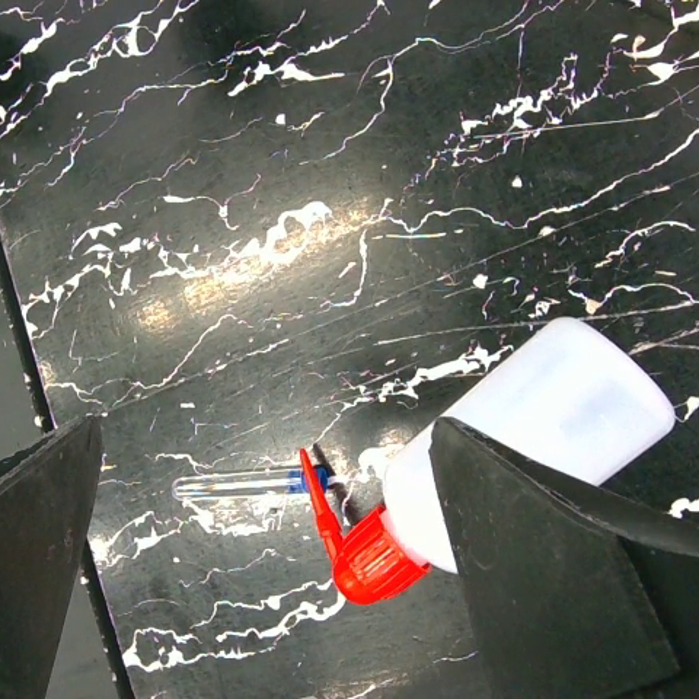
Question: What is the projected distance from the fingertips to the squeeze bottle at pixel <567, 401> along the approach direction in m?
Answer: Along where the gripper points, the separation between its tips and the squeeze bottle at pixel <567, 401> is 0.042 m.

Question: gripper has to go right for the squeeze bottle at pixel <567, 401>? Write 1 for yes and 0 for no.
Answer: 1

